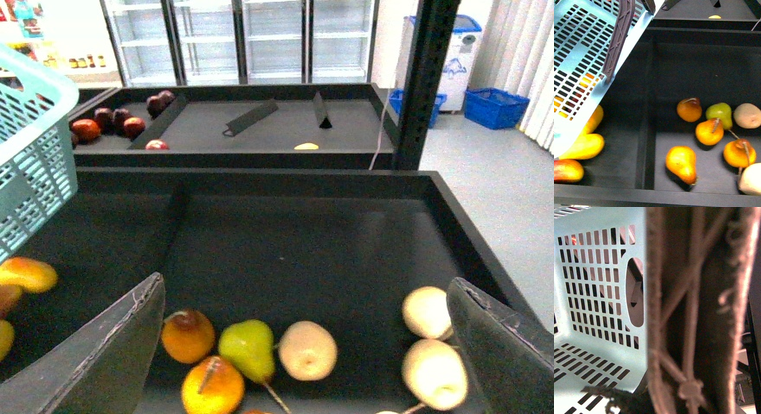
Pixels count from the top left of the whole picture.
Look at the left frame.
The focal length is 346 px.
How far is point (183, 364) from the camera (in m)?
0.497
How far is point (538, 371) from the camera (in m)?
0.069
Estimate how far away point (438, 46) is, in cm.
69.9
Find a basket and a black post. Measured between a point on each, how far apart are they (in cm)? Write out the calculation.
Basket: at (31, 172), depth ≈ 37.5 cm
Black post: at (428, 78), depth ≈ 72.5 cm
Offset across the image ≈ 63.7 cm
Depth offset = 72.5 − 37.5 = 35.0 cm
Distance = √(offset across the image² + depth offset²) = √(63.7² + 35.0²) = 72.7 cm
